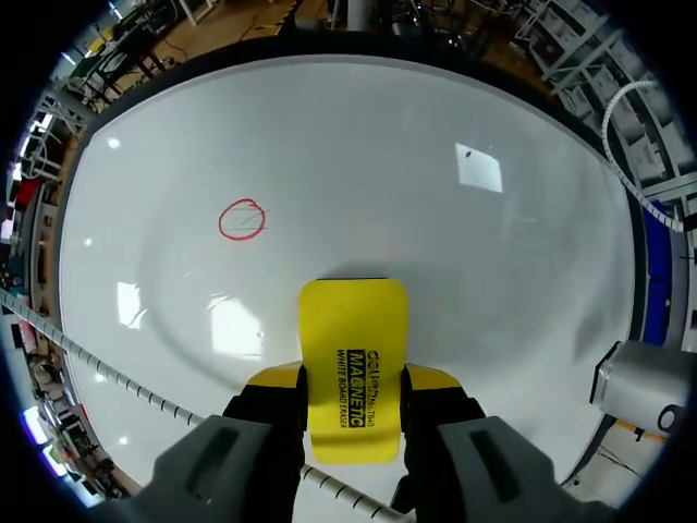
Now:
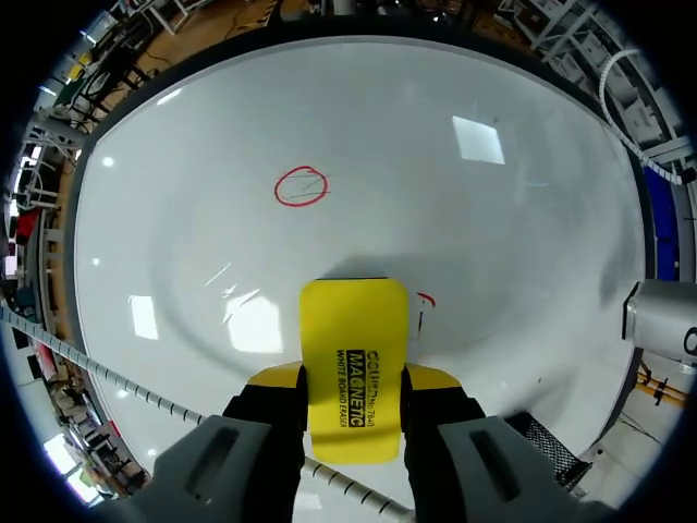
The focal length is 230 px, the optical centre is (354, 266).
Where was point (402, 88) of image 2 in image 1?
[401, 111]
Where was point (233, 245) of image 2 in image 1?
[217, 251]
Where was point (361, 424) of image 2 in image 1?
moved
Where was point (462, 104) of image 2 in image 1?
[462, 131]
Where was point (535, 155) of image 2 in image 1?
[533, 191]
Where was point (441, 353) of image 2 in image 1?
hidden
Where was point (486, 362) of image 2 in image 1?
hidden
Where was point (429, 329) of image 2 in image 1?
hidden
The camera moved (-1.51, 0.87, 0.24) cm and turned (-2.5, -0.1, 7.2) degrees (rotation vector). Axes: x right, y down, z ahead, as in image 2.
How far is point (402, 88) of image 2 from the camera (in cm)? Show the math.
In image 1: (401, 111)
Lens distortion: too large to triangulate
Depth ≈ 12.7 cm
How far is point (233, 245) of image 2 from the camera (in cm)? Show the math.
In image 1: (217, 251)
Lens distortion: too large to triangulate
Depth ≈ 13.2 cm
